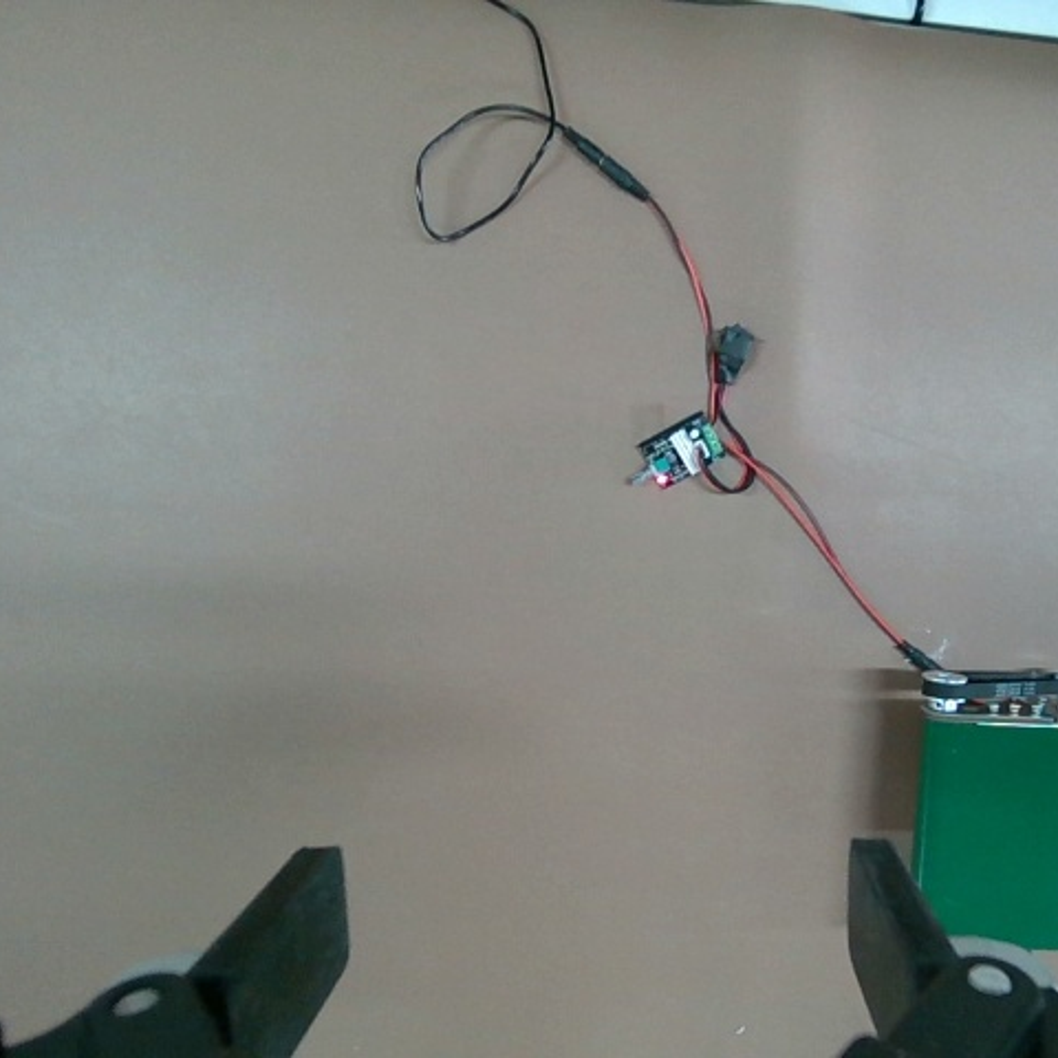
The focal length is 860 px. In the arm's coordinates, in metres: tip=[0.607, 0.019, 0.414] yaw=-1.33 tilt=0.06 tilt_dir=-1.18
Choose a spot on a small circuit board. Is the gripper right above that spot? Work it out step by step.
Small circuit board: pixel (682, 450)
Going straight down, the gripper lands at: (606, 581)
Offset right in the image ≈ 0.052 m
Offset up in the image ≈ 0.088 m
Image right, in the arm's axes = (cos(yaw), sin(yaw)) = (cos(-1.33), sin(-1.33)) = (0.238, -0.971)
Image up, in the arm's axes = (-sin(yaw), cos(yaw)) = (0.971, 0.238)
Move = offset right × image right + offset up × image up = 0.052 × (0.238, -0.971) + 0.088 × (0.971, 0.238) = (0.098, -0.030) m
New position = tip + move = (0.607, 0.019) + (0.098, -0.030) = (0.705, -0.011) m
Length of the move = √(0.098² + (-0.030)²) = 0.102 m
Lined up (within 0.02 m)? 0.102 ≥ 0.02, so no
